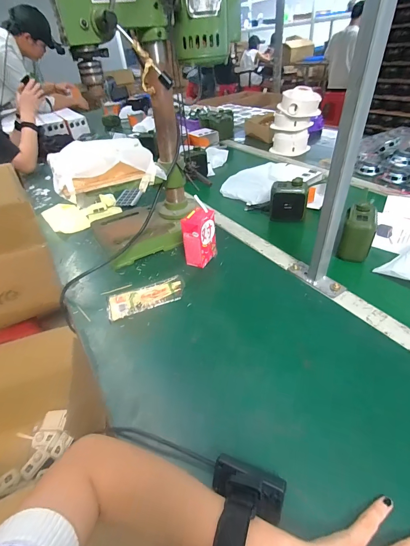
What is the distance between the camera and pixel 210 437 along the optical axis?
36.1cm

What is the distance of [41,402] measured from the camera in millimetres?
1410

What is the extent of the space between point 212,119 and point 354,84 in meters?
1.162

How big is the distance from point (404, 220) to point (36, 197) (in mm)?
1100

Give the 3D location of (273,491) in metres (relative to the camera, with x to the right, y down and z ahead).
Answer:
(0.064, 0.205, 0.269)

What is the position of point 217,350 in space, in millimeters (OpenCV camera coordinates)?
(19, 126, 465)

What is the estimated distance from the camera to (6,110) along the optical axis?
6.039 ft

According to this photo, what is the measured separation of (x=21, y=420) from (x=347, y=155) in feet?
5.553

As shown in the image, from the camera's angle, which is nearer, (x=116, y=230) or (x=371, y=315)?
(x=371, y=315)

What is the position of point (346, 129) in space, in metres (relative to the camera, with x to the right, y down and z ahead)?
(0.184, -0.186, 0.373)

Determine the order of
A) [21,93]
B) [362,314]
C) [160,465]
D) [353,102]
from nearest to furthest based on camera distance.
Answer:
1. [160,465]
2. [353,102]
3. [362,314]
4. [21,93]

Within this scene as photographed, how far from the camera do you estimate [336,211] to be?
1.458ft

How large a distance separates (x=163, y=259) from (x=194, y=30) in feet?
1.424

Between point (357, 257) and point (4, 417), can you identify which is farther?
point (4, 417)

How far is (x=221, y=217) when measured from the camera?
2.538 ft

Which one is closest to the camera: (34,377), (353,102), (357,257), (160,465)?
(160,465)

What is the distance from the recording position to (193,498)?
0.834 feet

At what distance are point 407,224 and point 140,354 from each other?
0.581 metres

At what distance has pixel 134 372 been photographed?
428mm

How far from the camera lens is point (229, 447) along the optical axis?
1.163 feet

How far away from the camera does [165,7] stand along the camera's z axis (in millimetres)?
487

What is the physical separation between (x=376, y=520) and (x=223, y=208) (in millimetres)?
900

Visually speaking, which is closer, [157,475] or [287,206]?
[157,475]
